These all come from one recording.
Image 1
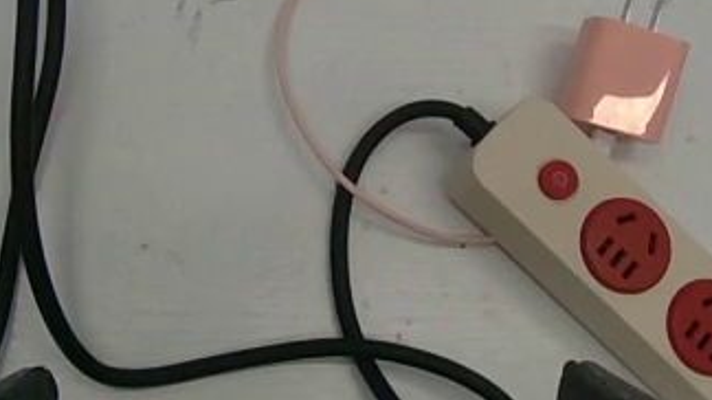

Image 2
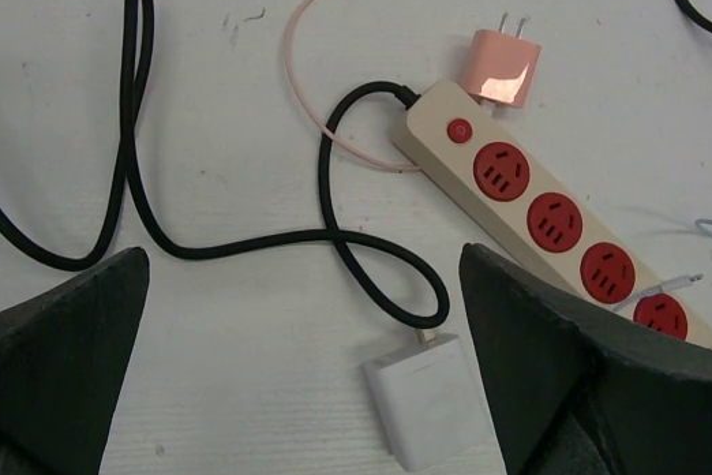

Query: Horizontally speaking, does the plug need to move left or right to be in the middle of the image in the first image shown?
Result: left
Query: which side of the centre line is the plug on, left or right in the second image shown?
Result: right
